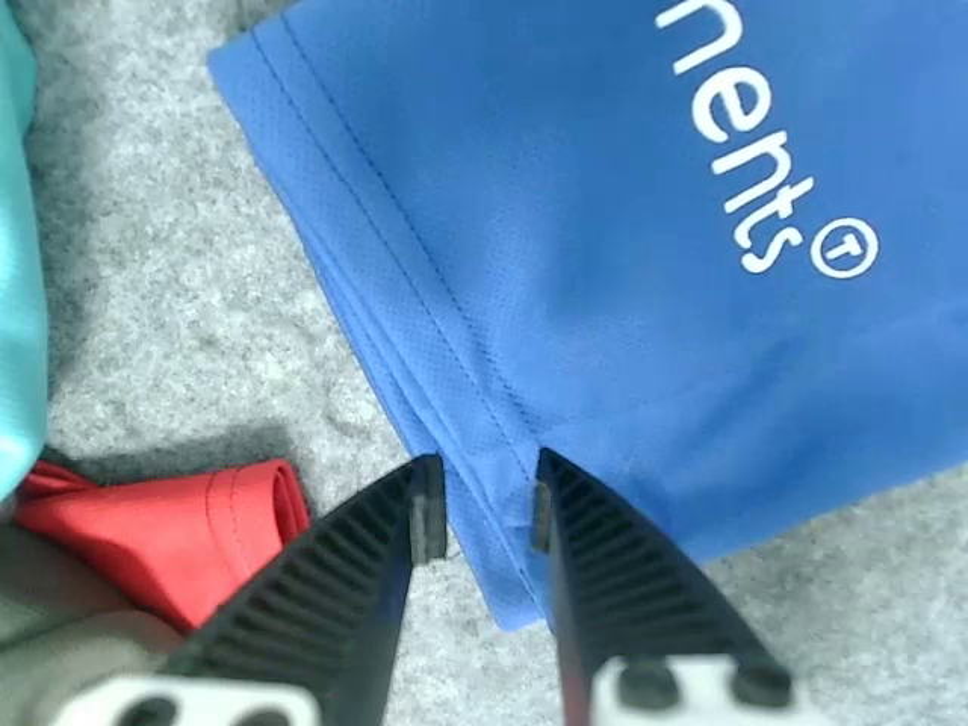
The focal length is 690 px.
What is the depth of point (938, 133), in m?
0.140
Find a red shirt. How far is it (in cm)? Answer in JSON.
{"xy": [167, 521], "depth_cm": 14.8}
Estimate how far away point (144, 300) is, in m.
0.159
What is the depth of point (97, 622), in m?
0.145
